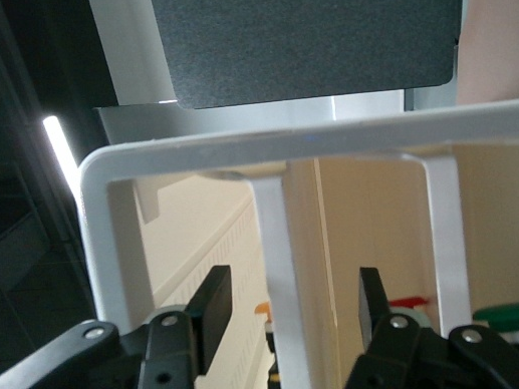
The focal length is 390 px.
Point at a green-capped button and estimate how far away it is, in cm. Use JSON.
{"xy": [507, 318], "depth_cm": 21.5}
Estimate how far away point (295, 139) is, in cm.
13.8
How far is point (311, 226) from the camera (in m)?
0.20
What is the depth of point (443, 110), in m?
0.14
